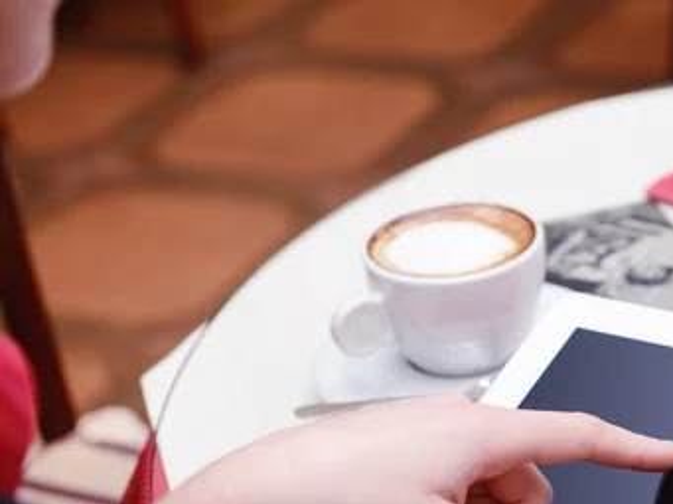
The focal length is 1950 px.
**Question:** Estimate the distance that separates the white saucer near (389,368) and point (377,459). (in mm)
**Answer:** approximately 184 mm

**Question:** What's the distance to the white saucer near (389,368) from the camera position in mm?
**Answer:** approximately 969 mm

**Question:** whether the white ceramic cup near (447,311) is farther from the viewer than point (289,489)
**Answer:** yes

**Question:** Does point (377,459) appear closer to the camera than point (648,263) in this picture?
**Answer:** yes

